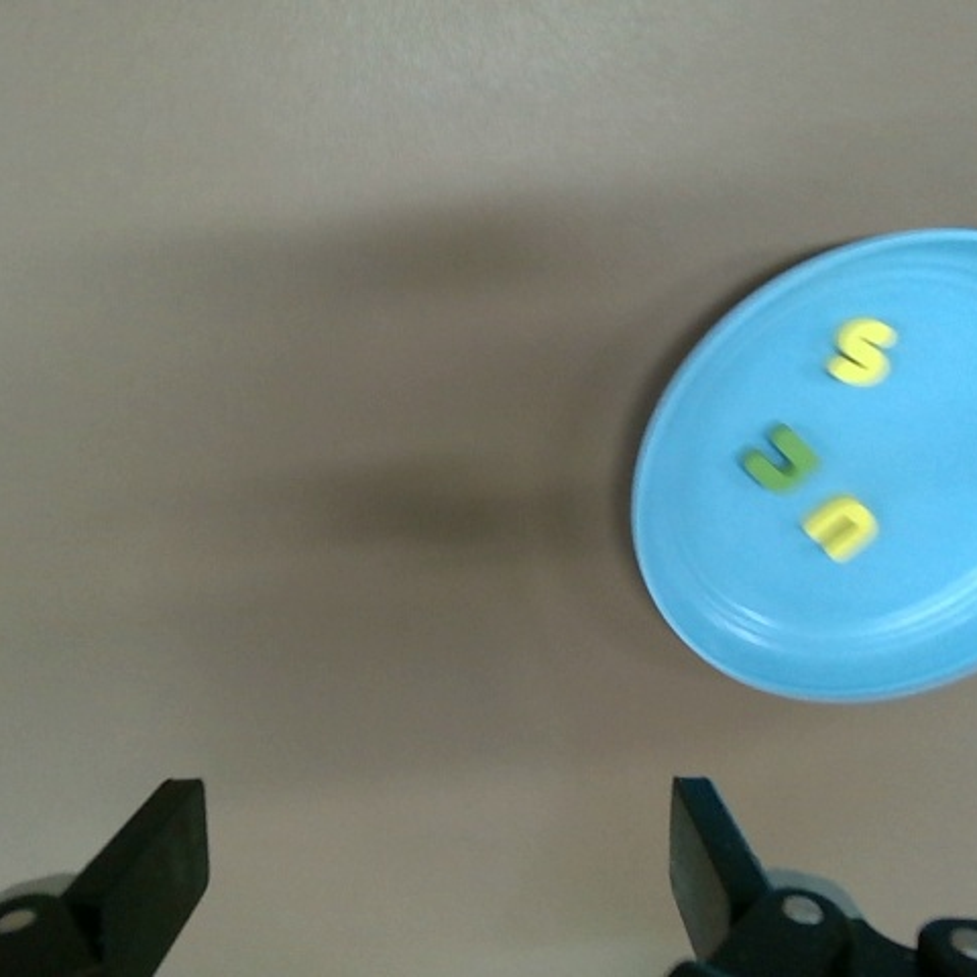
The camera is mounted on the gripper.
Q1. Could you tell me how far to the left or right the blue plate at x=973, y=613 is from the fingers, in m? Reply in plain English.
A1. Measured left/right from the fingertips, the blue plate at x=973, y=613 sits 0.218 meters right.

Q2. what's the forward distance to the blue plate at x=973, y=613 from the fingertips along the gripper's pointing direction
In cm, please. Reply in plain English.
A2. The approach-axis offset between the TCP and the blue plate at x=973, y=613 is 17.3 centimeters.

